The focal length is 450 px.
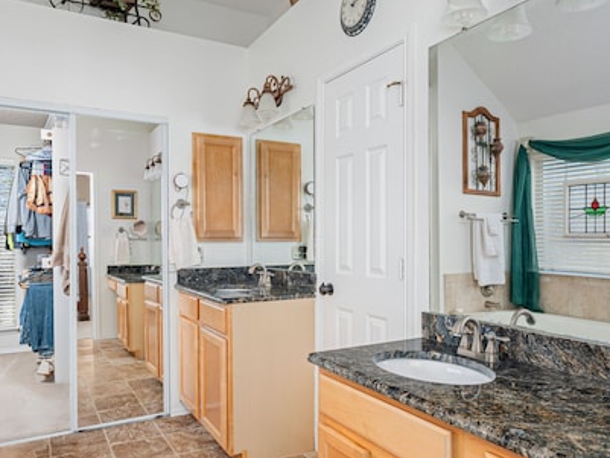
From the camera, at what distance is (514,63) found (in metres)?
1.66

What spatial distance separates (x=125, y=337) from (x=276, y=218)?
1336 mm

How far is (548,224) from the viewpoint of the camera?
1.56m

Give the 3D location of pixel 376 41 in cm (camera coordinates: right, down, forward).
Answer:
(32, -88, 221)

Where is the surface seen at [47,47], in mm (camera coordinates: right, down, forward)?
(-1610, -1132, 2670)

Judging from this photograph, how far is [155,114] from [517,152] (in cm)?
233

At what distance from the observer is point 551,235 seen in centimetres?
155

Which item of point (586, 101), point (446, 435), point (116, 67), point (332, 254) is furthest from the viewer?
point (116, 67)

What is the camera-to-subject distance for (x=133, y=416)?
2.89 m

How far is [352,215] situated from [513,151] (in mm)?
862

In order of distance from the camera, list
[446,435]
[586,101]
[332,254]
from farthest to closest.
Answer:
[332,254] > [586,101] > [446,435]

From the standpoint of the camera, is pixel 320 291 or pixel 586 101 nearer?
pixel 586 101

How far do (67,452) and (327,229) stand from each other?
1.99 meters

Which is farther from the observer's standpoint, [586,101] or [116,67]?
[116,67]

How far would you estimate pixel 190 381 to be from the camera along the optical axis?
9.37 feet

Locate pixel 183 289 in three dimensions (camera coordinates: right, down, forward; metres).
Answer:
(-0.84, 0.42, 2.96)

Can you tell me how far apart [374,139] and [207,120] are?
1536 mm

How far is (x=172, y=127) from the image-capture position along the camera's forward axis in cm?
312

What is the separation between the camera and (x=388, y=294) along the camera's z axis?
2.09 m

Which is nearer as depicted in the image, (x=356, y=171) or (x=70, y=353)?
(x=356, y=171)

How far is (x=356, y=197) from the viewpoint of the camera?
2305mm

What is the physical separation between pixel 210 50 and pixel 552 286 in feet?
8.99

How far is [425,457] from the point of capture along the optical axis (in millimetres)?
1173
